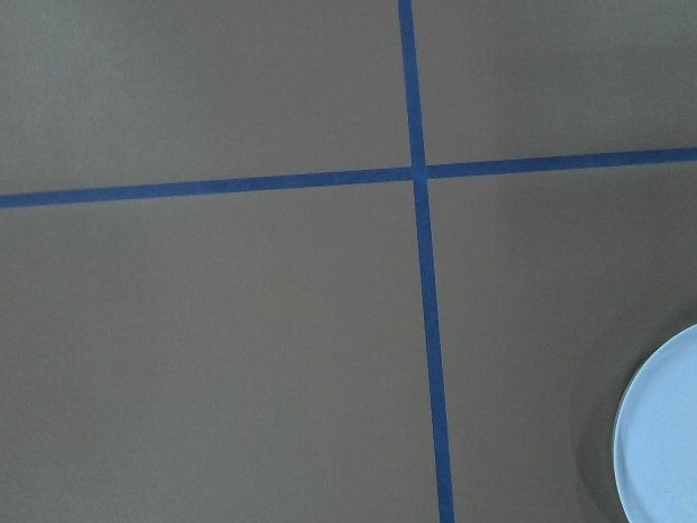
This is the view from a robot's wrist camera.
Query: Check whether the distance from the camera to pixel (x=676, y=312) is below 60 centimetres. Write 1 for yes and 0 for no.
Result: 1
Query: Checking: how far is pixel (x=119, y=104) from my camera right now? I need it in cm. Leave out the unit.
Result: 38.0
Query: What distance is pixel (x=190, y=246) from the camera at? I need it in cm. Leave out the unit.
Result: 36.9
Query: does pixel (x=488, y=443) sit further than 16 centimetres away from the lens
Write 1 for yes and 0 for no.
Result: 1
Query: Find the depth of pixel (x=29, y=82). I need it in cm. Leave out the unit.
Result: 38.3
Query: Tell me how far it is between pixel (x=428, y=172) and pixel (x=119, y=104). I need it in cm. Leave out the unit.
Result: 22.9
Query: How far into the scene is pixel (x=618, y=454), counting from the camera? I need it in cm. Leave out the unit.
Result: 33.8
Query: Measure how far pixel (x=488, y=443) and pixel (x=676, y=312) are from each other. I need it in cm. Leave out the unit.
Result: 15.7
